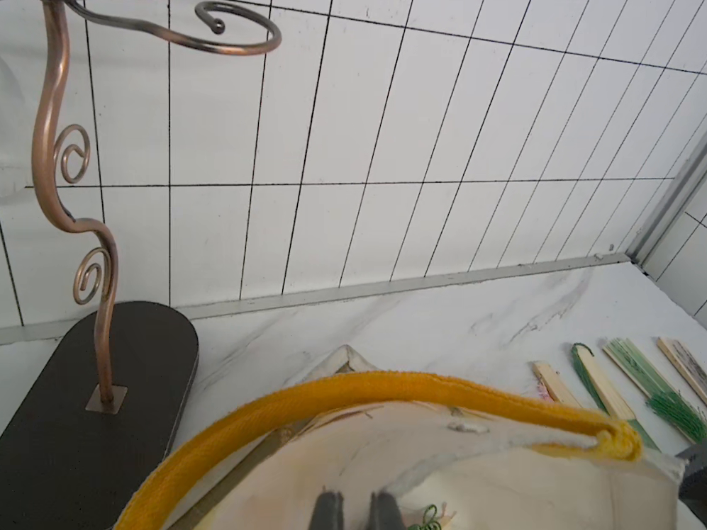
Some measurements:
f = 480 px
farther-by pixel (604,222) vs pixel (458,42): 31.6 cm
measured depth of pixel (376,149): 50.5 cm
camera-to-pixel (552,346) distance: 61.4 cm
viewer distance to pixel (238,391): 45.3 cm
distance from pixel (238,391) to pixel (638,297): 62.5 cm
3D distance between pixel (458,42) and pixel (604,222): 46.2 cm
